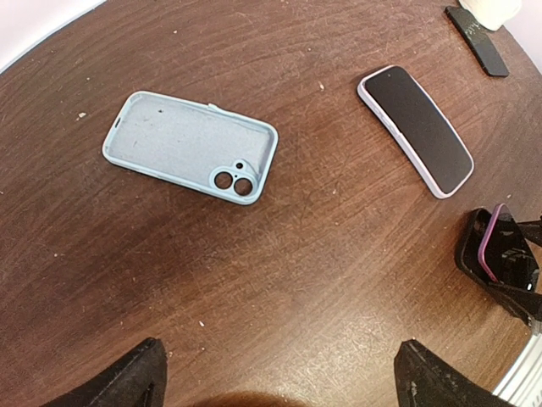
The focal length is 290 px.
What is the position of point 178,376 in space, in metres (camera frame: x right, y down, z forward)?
(-0.084, 0.138, 0.204)

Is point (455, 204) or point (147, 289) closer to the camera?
point (147, 289)

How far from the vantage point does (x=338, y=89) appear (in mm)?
275

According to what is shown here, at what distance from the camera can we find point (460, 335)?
9.50 inches

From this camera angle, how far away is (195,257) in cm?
22.6

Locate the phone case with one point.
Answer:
(190, 146)

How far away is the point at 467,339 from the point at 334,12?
420 mm

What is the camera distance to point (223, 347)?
0.214m

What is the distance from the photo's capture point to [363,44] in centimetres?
29.5

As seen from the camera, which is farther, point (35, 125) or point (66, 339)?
point (35, 125)

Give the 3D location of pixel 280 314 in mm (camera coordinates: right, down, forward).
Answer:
(2, 84, 225)

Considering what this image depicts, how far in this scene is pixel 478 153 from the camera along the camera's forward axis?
28.8cm

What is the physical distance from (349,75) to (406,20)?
17.2cm

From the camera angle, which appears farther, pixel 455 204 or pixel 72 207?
pixel 455 204

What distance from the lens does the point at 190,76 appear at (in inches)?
10.11

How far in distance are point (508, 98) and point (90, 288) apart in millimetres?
593

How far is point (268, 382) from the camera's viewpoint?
8.36 inches

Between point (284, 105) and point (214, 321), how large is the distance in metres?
0.205

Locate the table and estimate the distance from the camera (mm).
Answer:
(279, 254), 235 mm
